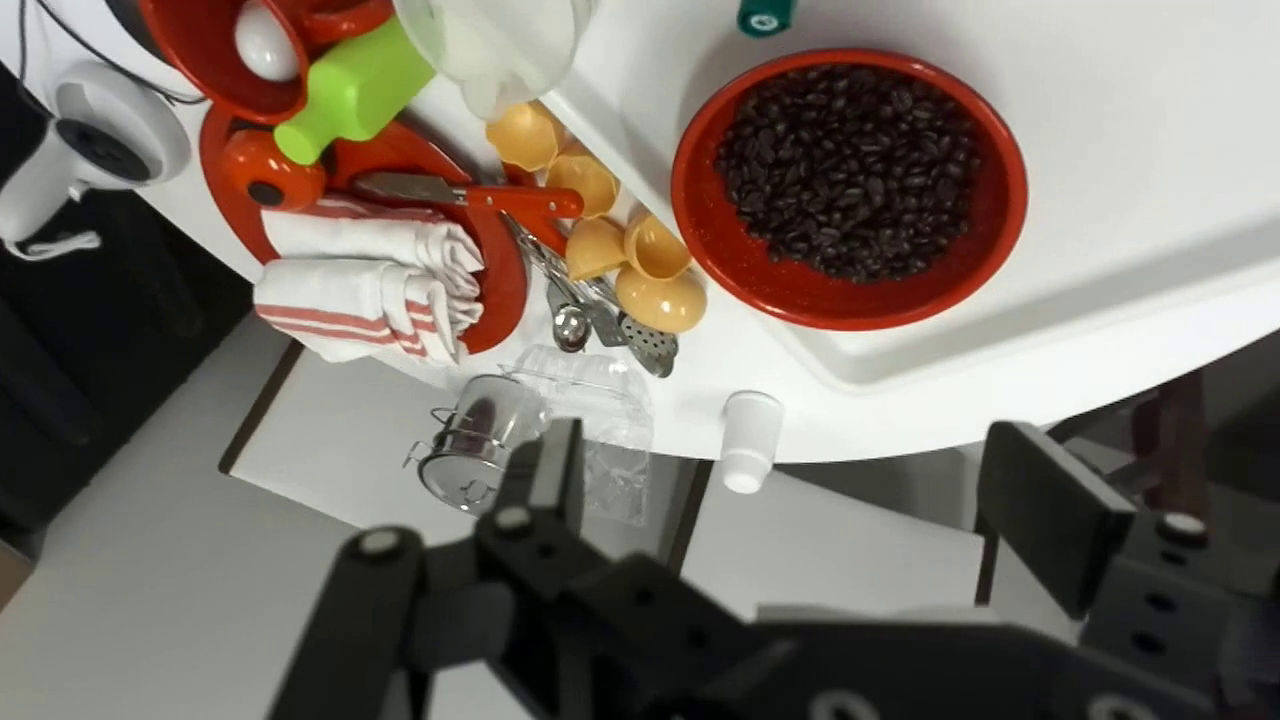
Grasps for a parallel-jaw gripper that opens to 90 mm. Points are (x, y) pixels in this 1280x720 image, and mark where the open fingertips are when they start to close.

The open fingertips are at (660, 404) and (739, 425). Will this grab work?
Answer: No

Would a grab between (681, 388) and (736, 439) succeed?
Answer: No

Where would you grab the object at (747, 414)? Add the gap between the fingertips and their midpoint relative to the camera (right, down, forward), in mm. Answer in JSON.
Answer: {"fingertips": [[710, 436], [788, 457]], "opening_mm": 59, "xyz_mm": [82, 64, 544]}

